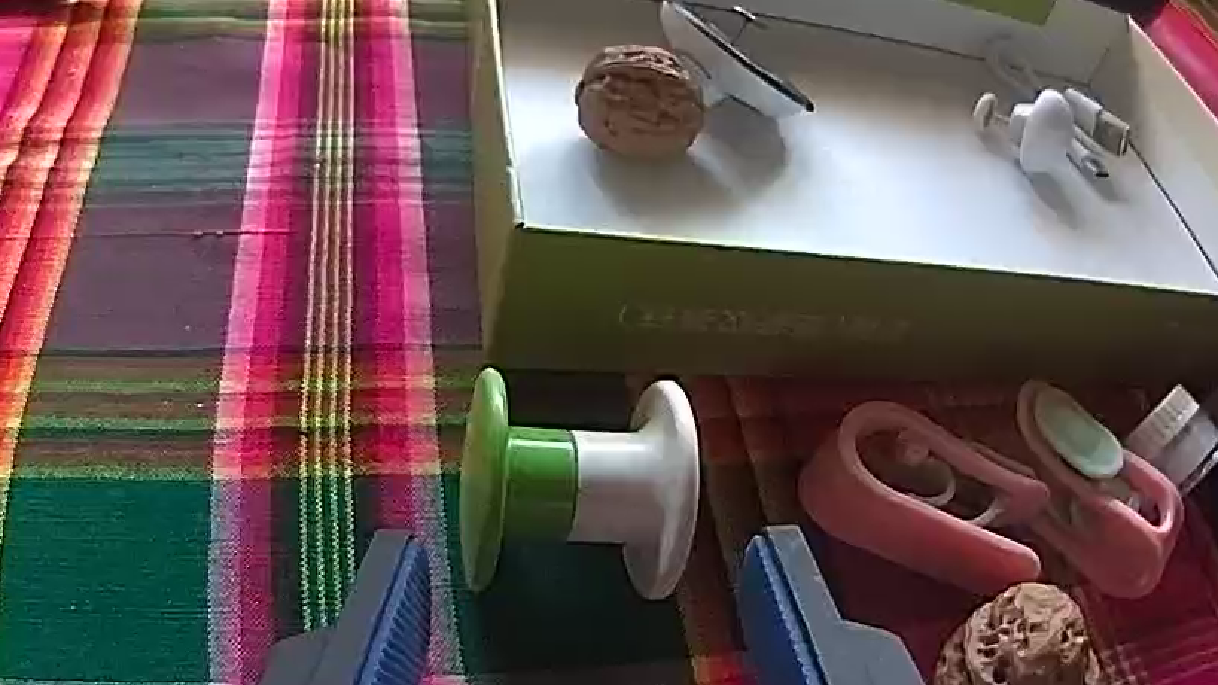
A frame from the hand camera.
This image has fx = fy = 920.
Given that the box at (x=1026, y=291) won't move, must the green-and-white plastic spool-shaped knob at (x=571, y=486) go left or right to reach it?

Right

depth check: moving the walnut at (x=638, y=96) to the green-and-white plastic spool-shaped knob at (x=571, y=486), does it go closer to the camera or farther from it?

Closer

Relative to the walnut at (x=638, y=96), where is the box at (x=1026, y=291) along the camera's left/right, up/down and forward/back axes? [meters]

Right by 0.075 metres / down by 0.044 metres / back by 0.032 metres

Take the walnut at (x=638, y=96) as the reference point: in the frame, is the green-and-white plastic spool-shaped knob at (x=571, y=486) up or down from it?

Down

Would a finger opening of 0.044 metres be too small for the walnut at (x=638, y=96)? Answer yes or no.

No

